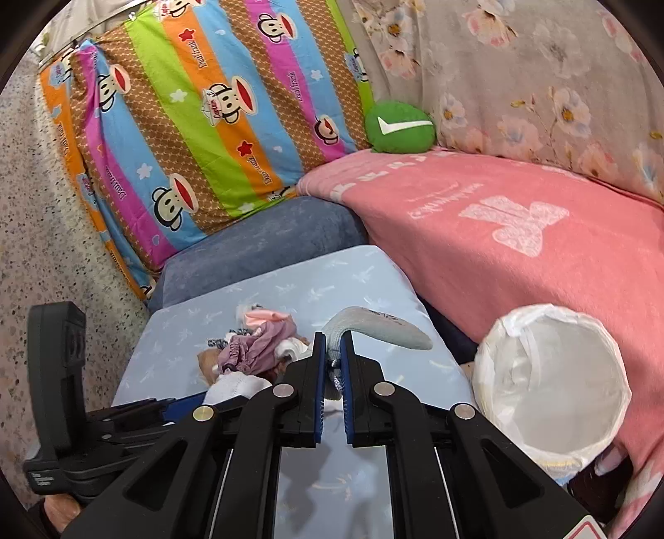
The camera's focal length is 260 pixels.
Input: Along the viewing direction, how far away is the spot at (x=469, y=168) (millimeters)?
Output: 764 millimeters
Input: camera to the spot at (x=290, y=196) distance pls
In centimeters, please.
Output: 115.1 centimeters
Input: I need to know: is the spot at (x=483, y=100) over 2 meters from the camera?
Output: No
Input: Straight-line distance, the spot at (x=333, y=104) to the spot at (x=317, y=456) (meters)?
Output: 1.284 meters
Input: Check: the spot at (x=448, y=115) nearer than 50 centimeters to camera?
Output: No
